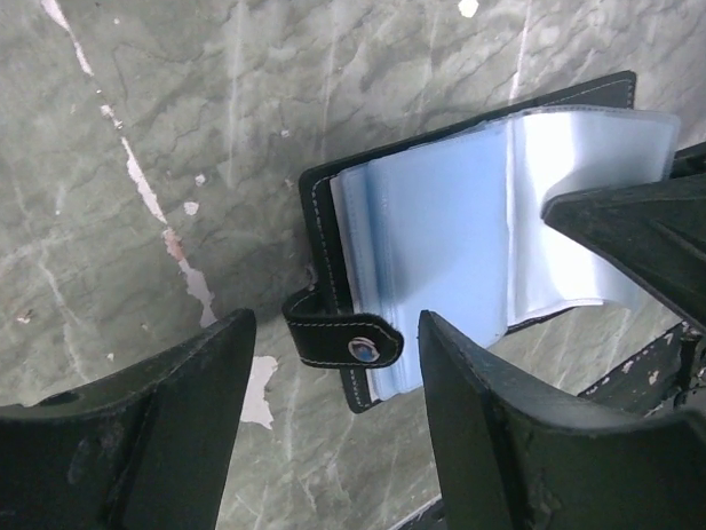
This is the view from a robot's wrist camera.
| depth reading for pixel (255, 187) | 13.8 cm. |
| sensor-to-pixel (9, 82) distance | 10.3 cm. |
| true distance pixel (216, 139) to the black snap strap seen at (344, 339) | 6.8 cm. |
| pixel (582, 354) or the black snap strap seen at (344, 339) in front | The black snap strap seen at (344, 339). |
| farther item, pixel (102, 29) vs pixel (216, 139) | Pixel (216, 139). |
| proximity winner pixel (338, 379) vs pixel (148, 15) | Pixel (148, 15). |
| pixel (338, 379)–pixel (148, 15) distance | 13.7 cm. |
